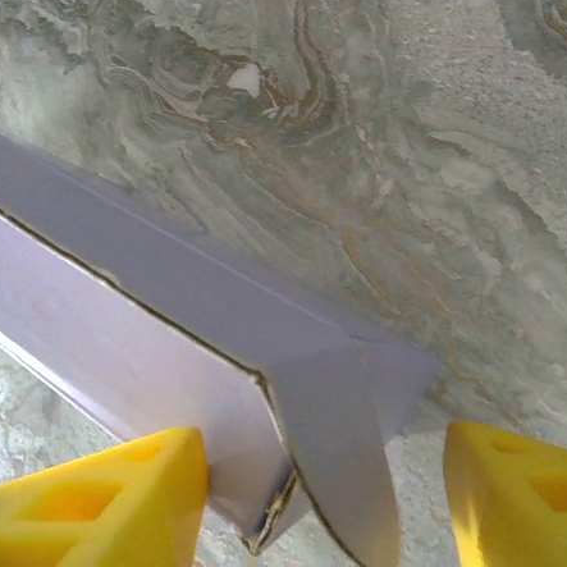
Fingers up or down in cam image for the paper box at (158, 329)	Up
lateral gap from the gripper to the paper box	Left 1.2 inches
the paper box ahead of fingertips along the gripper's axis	0.4 inches
